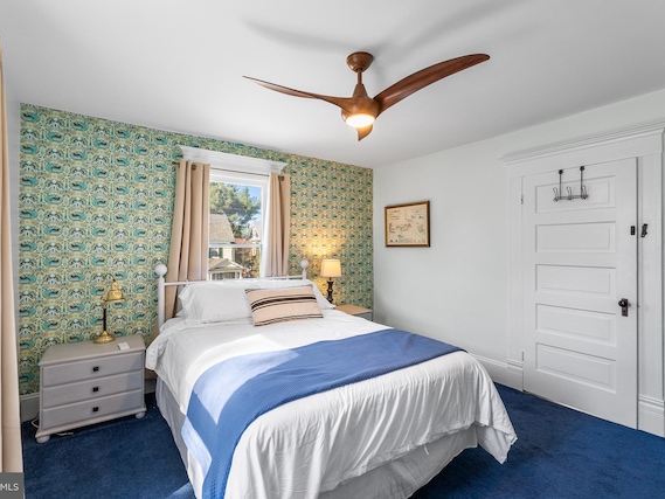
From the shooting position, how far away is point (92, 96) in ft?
7.81

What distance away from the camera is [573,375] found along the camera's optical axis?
299cm

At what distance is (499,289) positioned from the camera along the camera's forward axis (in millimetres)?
3453

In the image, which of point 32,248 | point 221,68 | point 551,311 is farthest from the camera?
point 551,311

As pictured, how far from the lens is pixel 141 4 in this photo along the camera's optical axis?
151 cm

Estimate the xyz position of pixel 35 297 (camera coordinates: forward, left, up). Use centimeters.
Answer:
(252, 236, -38)

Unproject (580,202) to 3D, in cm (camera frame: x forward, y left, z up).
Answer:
(293, -210, 40)

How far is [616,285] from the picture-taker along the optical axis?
2747 mm

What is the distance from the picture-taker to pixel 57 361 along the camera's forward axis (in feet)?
7.32

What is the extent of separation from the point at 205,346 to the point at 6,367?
105 centimetres

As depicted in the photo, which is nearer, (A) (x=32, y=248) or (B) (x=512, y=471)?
(B) (x=512, y=471)

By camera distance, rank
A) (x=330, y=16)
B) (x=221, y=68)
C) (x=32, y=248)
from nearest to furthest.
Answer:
(x=330, y=16)
(x=221, y=68)
(x=32, y=248)

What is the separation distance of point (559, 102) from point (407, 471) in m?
2.83

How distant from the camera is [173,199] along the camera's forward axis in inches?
124

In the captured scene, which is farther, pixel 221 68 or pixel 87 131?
pixel 87 131

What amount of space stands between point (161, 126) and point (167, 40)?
1423 millimetres

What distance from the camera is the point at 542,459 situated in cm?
224

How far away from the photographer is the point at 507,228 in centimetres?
337

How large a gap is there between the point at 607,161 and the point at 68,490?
14.3 ft

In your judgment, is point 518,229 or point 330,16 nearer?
point 330,16

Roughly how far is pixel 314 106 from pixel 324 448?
2.33 meters

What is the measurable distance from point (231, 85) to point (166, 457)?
2542mm

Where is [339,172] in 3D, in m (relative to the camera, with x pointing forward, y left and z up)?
(4.40, -0.09, 1.02)
